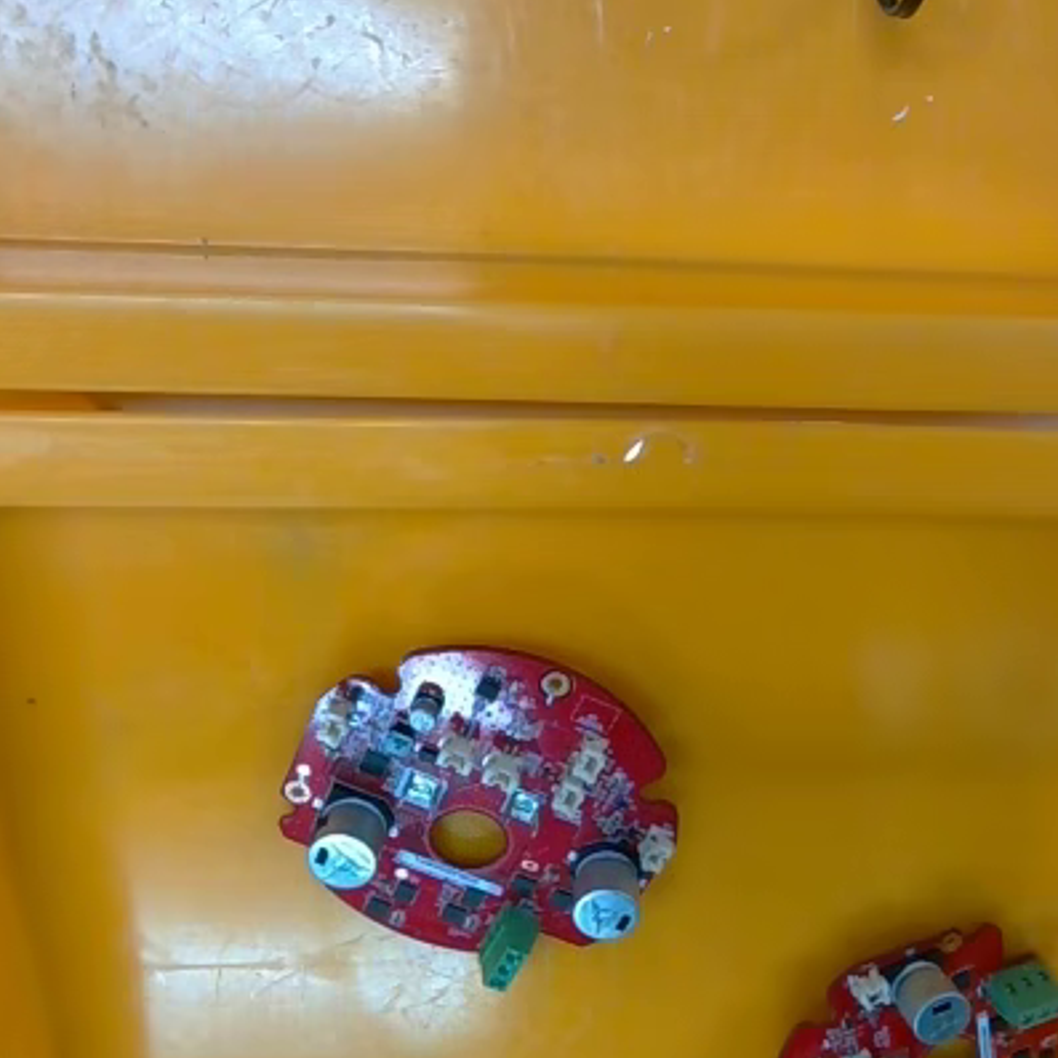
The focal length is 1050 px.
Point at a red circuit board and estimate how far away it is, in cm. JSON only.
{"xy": [555, 766], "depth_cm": 24.3}
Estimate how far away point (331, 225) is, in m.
0.209
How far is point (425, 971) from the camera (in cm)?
28.0
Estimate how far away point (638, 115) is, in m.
0.206
